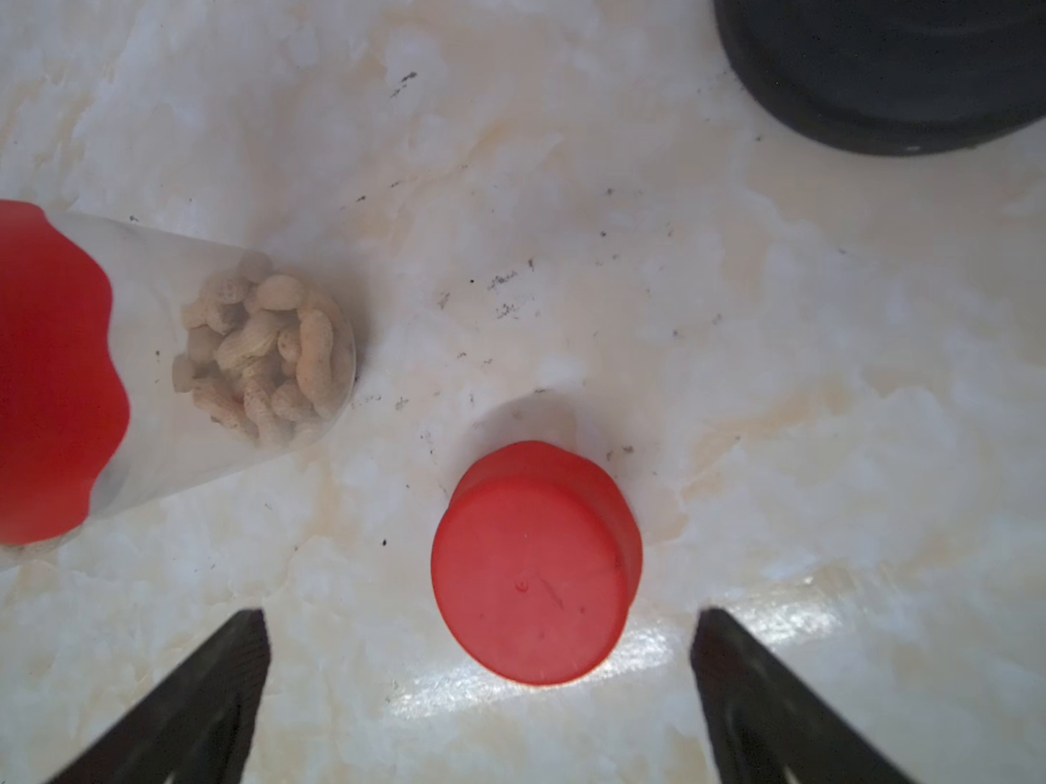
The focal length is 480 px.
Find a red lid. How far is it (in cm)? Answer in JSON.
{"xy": [535, 546], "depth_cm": 14.7}
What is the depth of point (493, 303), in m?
0.182
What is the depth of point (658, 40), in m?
0.160
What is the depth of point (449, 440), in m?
0.191
